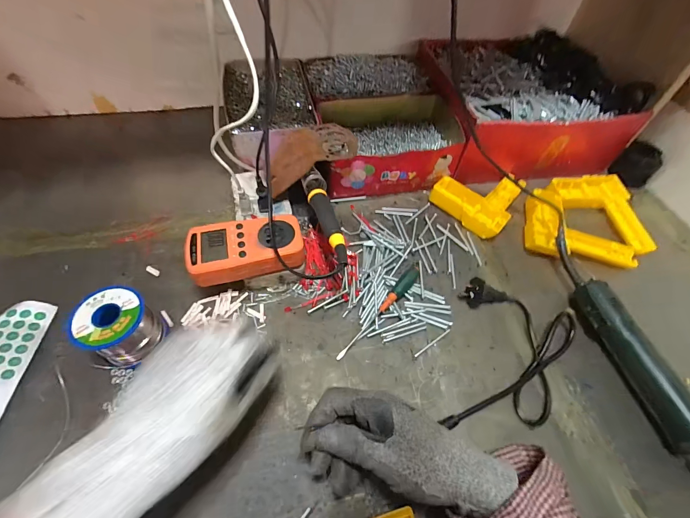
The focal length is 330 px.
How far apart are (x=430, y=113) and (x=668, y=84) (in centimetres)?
33.5

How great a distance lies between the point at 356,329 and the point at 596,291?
0.293 m

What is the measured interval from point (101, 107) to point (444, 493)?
75.9cm

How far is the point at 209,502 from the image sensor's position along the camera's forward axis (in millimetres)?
289

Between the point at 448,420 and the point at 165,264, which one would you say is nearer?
the point at 448,420

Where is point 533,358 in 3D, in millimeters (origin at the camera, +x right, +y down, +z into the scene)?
(216, 114, 374)

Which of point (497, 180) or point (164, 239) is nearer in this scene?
point (164, 239)

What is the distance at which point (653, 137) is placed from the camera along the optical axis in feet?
1.795

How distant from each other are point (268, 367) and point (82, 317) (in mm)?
195

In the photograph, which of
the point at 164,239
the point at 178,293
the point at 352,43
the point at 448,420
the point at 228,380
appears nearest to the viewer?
the point at 228,380

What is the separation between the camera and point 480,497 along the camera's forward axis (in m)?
0.225

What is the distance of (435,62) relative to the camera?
0.599 meters

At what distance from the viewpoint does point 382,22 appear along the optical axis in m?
0.580

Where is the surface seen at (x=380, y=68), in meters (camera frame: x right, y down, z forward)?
(0.064, -0.342, 0.588)

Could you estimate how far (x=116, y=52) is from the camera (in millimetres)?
530

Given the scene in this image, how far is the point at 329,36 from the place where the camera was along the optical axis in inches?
22.57

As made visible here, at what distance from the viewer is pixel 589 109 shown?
1.659 feet

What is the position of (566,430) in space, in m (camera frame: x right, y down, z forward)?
(0.229, 0.177, 0.338)

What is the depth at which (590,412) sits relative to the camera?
34.7 centimetres

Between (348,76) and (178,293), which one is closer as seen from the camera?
(178,293)

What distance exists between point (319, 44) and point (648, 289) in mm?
676

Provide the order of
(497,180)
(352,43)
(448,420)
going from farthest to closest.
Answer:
(352,43) > (497,180) > (448,420)

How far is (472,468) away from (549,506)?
0.054 m
